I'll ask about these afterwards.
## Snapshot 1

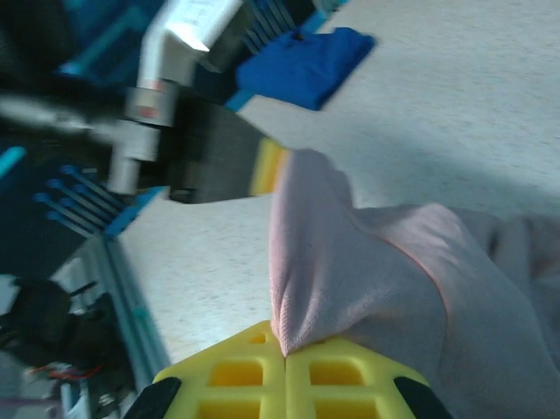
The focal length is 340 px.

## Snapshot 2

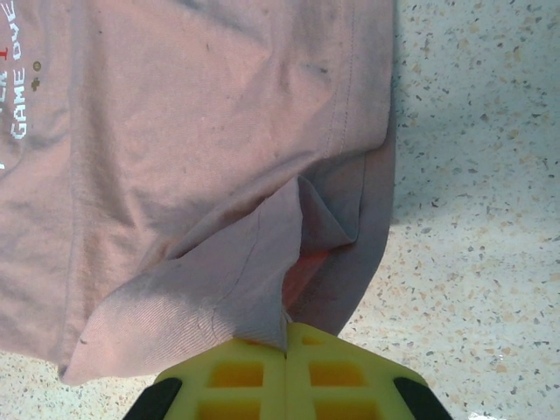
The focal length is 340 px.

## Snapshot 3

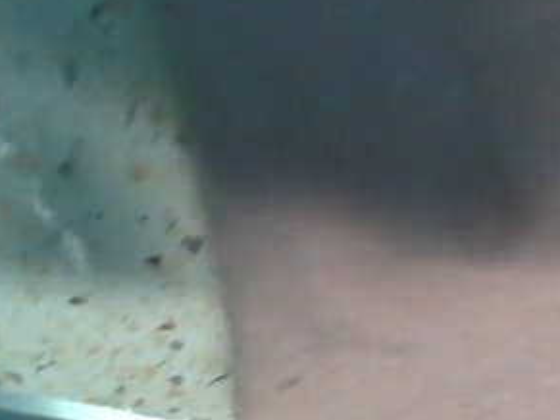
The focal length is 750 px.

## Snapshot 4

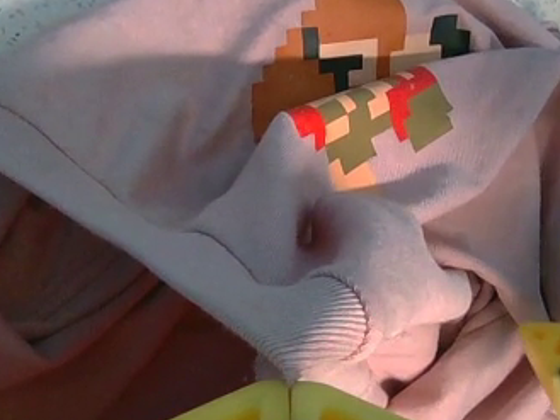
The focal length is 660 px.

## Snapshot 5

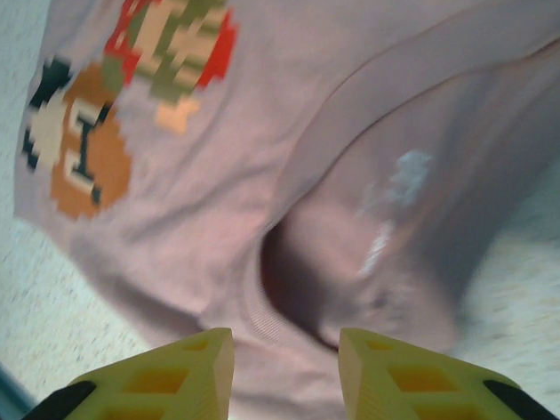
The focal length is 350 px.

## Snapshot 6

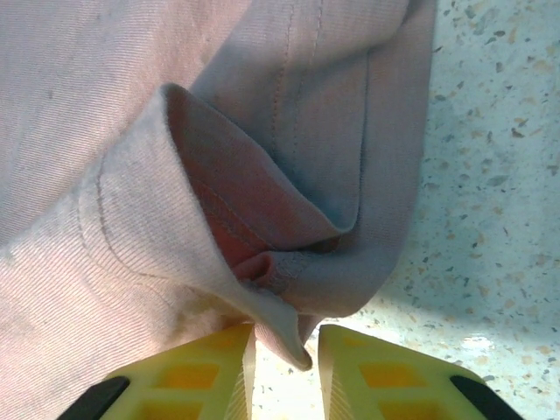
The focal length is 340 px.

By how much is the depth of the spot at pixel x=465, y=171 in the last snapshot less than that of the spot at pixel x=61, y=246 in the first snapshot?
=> 60.8 cm
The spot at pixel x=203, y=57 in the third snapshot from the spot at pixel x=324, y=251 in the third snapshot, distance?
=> 3.4 cm
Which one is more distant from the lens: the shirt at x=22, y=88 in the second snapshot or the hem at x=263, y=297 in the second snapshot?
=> The shirt
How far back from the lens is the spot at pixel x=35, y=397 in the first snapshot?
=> 50.8 cm
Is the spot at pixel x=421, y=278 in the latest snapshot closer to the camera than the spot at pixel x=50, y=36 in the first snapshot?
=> Yes
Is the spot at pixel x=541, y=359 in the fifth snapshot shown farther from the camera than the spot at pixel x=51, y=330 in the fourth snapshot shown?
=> No
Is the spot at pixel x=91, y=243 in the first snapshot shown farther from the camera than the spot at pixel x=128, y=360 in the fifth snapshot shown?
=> Yes
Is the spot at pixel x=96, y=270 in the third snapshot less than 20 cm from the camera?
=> Yes
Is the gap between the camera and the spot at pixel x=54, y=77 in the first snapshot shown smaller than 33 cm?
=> Yes
